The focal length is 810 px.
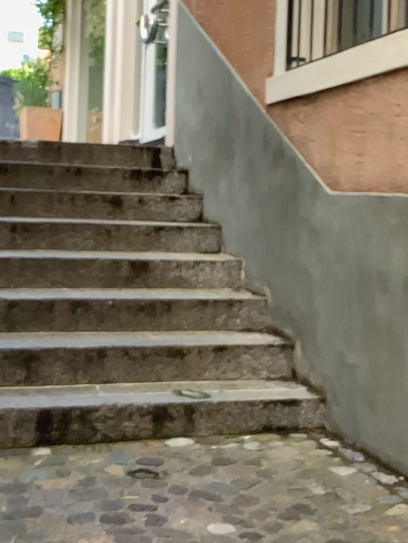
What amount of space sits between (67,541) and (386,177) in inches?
65.6

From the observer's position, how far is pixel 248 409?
3.39 metres

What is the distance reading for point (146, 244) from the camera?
4.35 m

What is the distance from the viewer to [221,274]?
13.8ft

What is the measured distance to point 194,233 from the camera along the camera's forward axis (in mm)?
4538

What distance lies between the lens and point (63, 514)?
2408 mm

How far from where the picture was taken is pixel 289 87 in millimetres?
3666

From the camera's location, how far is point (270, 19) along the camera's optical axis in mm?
3885

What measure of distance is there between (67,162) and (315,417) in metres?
2.35

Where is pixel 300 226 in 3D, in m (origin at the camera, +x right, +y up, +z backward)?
(0.43, 0.20, -3.62)

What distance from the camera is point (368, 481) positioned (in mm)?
2810

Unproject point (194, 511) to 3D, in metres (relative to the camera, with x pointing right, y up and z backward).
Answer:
(-0.03, -0.71, -2.49)

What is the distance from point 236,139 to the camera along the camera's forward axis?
14.1 feet

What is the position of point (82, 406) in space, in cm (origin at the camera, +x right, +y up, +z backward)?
(-47, -51, -314)
